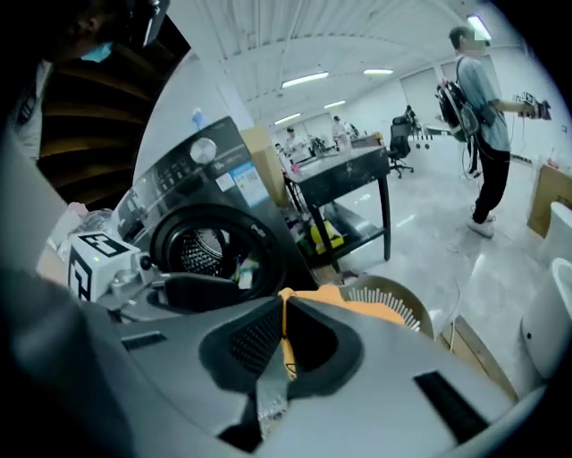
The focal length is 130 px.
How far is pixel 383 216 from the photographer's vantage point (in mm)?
763

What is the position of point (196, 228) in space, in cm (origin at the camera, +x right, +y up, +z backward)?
(-27.7, 0.6, -35.8)

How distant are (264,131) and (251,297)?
3.322ft

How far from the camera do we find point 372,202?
1.80 metres

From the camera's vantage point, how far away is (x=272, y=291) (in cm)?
52.7

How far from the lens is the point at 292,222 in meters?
1.20

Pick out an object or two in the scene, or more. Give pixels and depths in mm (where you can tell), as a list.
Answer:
- person [485,114]
- shiny floor [429,224]
- washing machine [224,180]: 318 mm
- office chair [400,141]: 1771 mm

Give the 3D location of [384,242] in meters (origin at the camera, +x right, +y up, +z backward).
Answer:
(0.715, -0.092, -0.880)

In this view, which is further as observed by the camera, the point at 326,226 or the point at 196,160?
the point at 326,226

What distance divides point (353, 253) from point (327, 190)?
0.84 meters

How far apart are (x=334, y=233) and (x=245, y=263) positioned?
61.8cm

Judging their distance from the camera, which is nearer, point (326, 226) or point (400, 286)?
point (400, 286)

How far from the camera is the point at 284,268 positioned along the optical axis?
0.49m

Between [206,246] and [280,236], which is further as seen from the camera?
[206,246]

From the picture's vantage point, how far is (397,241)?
1.05m

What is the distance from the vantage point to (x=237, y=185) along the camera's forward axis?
1.089 ft

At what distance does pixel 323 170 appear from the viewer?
0.56 m

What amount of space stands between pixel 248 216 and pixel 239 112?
194.5 cm
